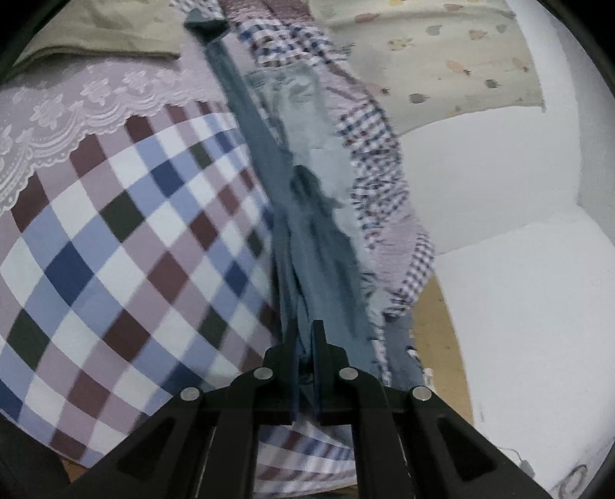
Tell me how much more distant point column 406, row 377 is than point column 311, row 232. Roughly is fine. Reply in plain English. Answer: By about 46 cm.
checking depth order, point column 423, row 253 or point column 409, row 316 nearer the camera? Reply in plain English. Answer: Going with point column 423, row 253.
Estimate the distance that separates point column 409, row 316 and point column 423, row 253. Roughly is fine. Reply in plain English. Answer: Estimated: 39 cm.
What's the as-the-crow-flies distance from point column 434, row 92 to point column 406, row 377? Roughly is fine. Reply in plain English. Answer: Best guess: 151 cm.
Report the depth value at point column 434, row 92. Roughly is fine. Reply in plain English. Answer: It's about 93 cm away.
